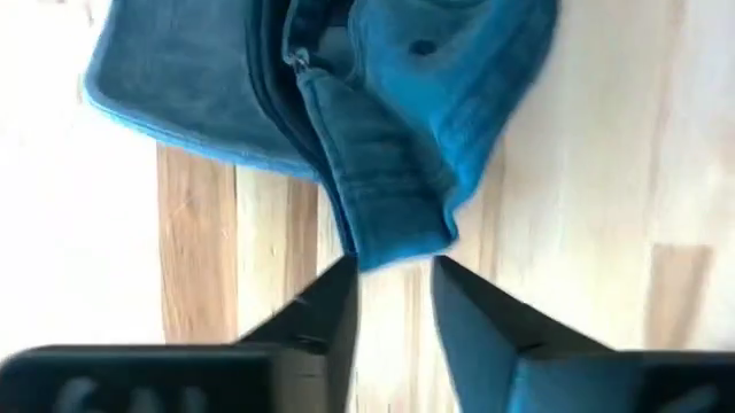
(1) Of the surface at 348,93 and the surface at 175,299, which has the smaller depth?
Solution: The surface at 348,93
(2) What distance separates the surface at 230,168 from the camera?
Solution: 19.7 cm
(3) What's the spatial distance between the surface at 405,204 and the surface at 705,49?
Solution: 18.1 cm
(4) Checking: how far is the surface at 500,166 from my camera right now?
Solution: 19.4 cm
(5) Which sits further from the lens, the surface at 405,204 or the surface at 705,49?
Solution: The surface at 705,49
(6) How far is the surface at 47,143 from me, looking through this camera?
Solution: 19.8 cm
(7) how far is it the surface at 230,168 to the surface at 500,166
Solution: 14.2 cm
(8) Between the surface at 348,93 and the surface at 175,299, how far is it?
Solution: 15.1 cm
